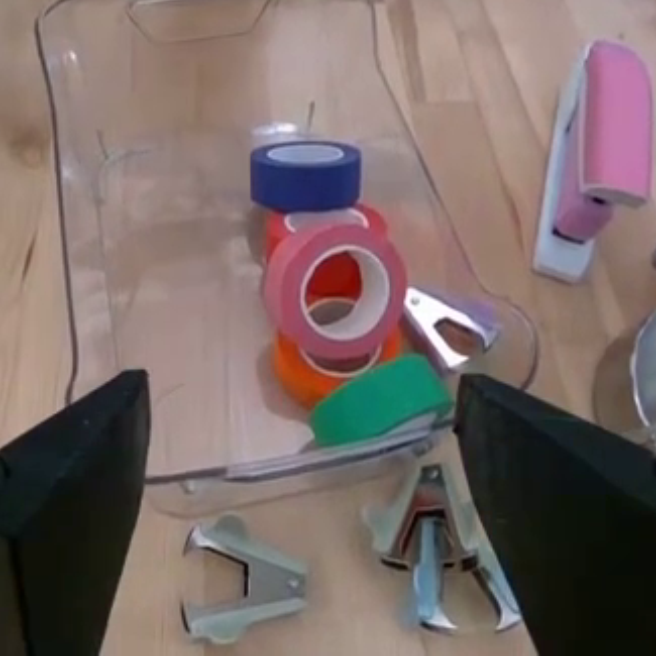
If the plain pink roll at x=352, y=336 were exchanged with the pink stapler at x=602, y=138, would the plain pink roll at x=352, y=336 have to travel leftward in the camera's view?

No

If a cursor that belongs on the pink stapler at x=602, y=138 sat on the plain pink roll at x=352, y=336 instead, which way would it be off, right or left?

Left

If each object's y is its pixel distance from the top edge of the image, which is farther from zero, the pink stapler at x=602, y=138 or the plain pink roll at x=352, y=336?

The plain pink roll

